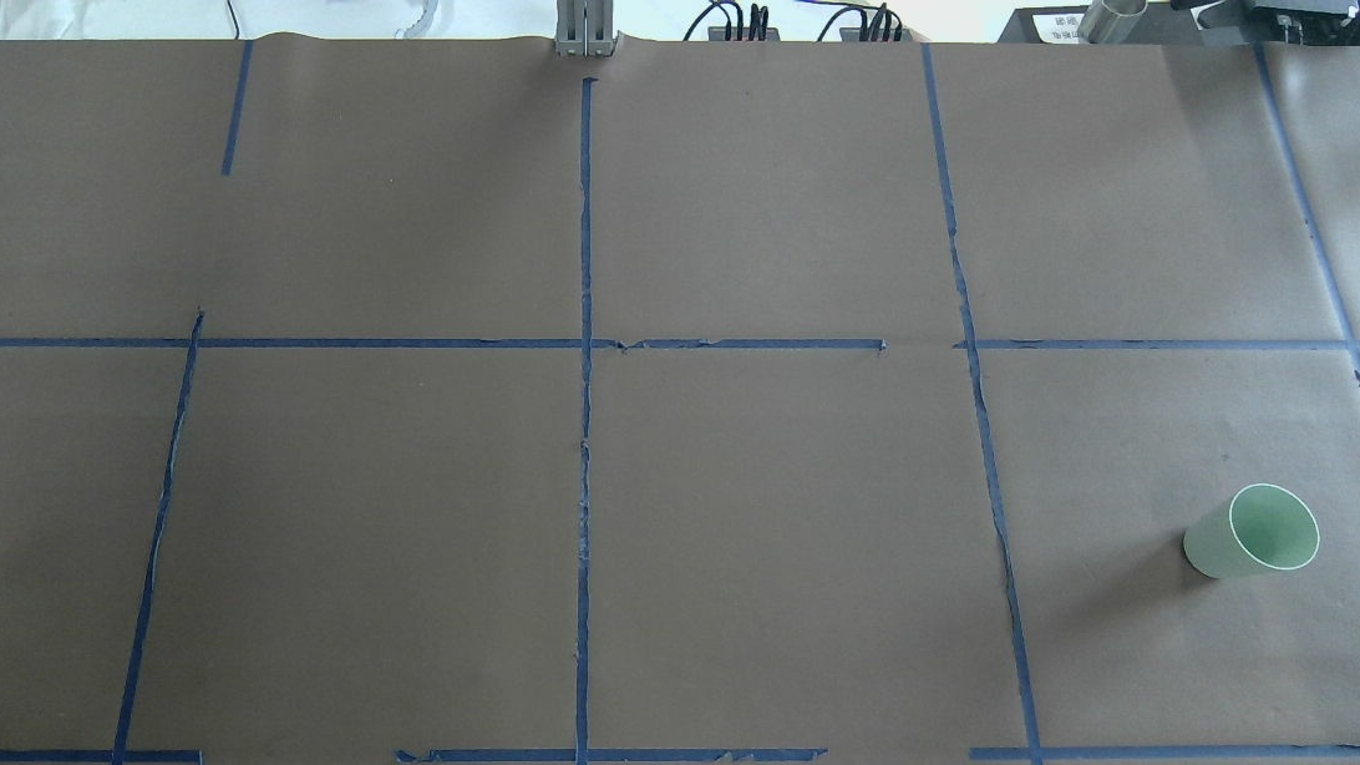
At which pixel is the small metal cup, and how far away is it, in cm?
(1106, 21), 107.6 cm
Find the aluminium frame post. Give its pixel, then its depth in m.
(583, 28), 0.990 m
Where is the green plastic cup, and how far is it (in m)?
(1262, 527), 0.796 m
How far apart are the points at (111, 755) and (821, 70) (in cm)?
102.2
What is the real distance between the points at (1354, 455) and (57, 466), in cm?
127.2
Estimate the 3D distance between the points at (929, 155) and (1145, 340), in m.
0.303
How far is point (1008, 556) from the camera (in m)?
0.821
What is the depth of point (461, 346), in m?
0.897
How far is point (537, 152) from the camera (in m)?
0.981
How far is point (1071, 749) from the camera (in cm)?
76.2
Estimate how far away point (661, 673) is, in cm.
78.5
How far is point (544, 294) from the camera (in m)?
0.918
